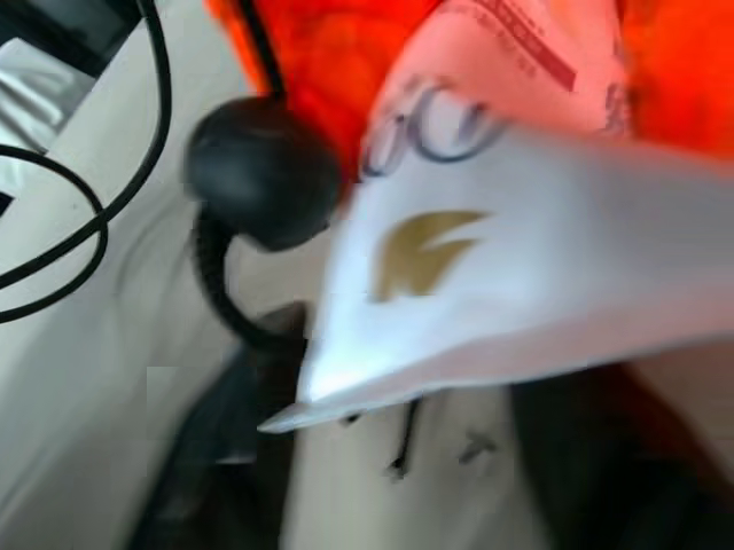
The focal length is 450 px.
Q1. which is nearer, the spot at (266, 351) or the spot at (415, 474)
A1. spot at (266, 351)

Q2. Tell me if the spot at (668, 217) is beyond 200 mm from the camera.
A2. no

Q3. For this image, determine the depth of the spot at (374, 266). [mm] Just the number.
A3. 77

Q4. Let me know the depth of the spot at (286, 387). [mm] Just the number.
A4. 72

Q5. please estimate depth for the spot at (428, 274)
[mm] Just the number.
A5. 73

Q6. So how far away from us is the spot at (413, 249) in this picture? [mm] Just the number.
A6. 74

